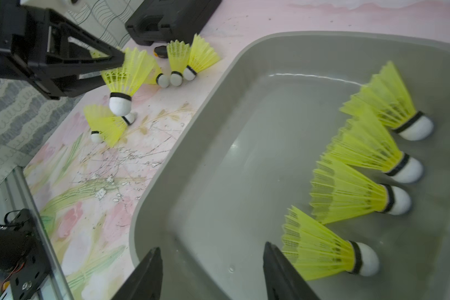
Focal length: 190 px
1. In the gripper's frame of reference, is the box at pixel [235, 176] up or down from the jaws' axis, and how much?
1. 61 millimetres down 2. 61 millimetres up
1
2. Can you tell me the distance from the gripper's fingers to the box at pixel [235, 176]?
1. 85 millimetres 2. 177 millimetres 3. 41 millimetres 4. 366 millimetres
2
